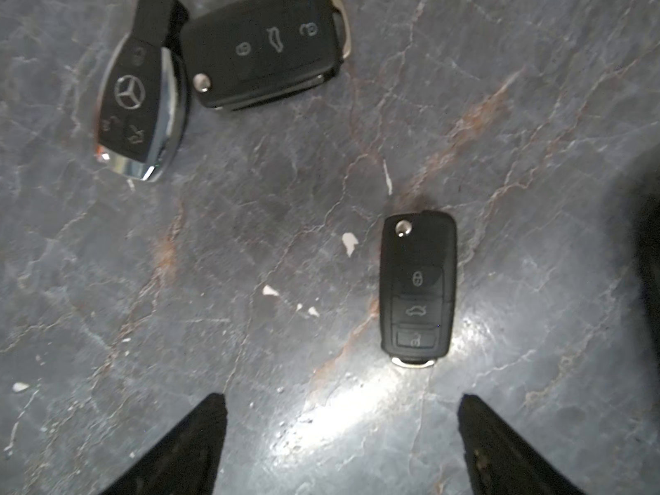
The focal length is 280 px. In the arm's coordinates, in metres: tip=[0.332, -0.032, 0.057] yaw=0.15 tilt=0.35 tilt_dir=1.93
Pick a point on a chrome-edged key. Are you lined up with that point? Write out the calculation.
Chrome-edged key: pixel (140, 107)
Spot straight below the gripper: (354, 341)
Gap right in the image ≈ -0.090 m
Gap up in the image ≈ 0.101 m
Image right, in the arm's axes = (cos(yaw), sin(yaw)) = (cos(0.15), sin(0.15)) = (0.989, 0.149)
Image up, in the arm's axes = (-sin(yaw), cos(yaw)) = (-0.149, 0.989)
Move = gap right × image right + gap up × image up = -0.090 × (0.989, 0.149) + 0.101 × (-0.149, 0.989) = (-0.104, 0.086) m
Goal = tip + move = (0.332, -0.032) + (-0.104, 0.086) = (0.228, 0.054) m
Distance to move = √((-0.104)² + 0.086²) = 0.135 m
Lined up (within 0.02 m)? 0.135 ≥ 0.02, so no
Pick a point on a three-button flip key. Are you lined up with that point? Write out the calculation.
Three-button flip key: pixel (417, 287)
Spot straight below the gripper: (354, 341)
Gap right in the image ≈ 0.028 m
Gap up in the image ≈ 0.031 m
Image right, in the arm's axes = (cos(yaw), sin(yaw)) = (cos(0.15), sin(0.15)) = (0.989, 0.149)
Image up, in the arm's axes = (-sin(yaw), cos(yaw)) = (-0.149, 0.989)
Move = gap right × image right + gap up × image up = 0.028 × (0.989, 0.149) + 0.031 × (-0.149, 0.989) = (0.023, 0.035) m
Goal = tip + move = (0.332, -0.032) + (0.023, 0.035) = (0.355, 0.003) m
Distance to move = √(0.023² + 0.035²) = 0.042 m
Lined up (within 0.02 m)? 0.042 ≥ 0.02, so no
